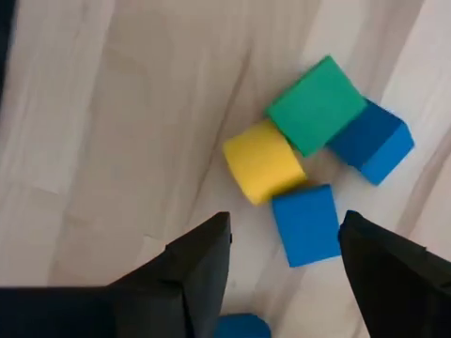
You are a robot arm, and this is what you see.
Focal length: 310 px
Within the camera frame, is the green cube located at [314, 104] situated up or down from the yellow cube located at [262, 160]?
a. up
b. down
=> a
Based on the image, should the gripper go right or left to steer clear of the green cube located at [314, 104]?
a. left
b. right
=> a
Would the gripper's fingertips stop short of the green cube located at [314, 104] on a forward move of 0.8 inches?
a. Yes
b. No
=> a
